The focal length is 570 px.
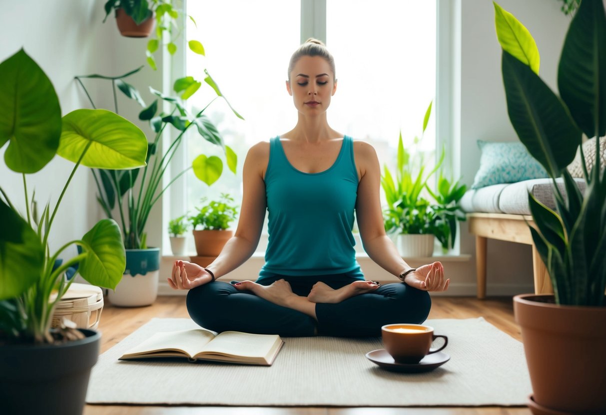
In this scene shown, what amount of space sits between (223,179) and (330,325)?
1846 mm

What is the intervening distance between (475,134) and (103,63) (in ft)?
7.23

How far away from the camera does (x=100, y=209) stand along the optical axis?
325cm

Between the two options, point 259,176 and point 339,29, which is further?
point 339,29

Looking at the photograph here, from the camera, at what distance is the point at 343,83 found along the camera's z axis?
363 centimetres

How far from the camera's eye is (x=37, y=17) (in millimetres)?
2461

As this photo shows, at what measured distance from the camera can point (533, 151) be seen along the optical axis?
3.63ft

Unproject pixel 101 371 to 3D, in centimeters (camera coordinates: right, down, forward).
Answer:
(-53, 44, 150)

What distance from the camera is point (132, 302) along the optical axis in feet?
9.36

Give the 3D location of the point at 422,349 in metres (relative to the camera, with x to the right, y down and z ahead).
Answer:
(0.31, 0.36, 1.45)

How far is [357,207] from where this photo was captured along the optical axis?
7.62 feet

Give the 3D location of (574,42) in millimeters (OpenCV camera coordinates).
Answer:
(482, -293, 1004)

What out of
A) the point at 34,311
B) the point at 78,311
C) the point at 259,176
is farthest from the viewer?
the point at 259,176

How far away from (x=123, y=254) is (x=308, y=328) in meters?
0.88

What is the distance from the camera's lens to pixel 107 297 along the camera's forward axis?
10.3 feet

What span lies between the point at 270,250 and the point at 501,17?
134 cm

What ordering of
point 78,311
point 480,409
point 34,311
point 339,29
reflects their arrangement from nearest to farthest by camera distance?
point 34,311 → point 480,409 → point 78,311 → point 339,29

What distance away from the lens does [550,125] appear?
107 cm

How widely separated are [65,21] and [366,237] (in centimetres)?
182

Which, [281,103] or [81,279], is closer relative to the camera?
[81,279]

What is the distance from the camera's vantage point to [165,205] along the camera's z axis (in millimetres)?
3373

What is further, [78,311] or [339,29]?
[339,29]

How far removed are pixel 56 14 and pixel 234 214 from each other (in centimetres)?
133
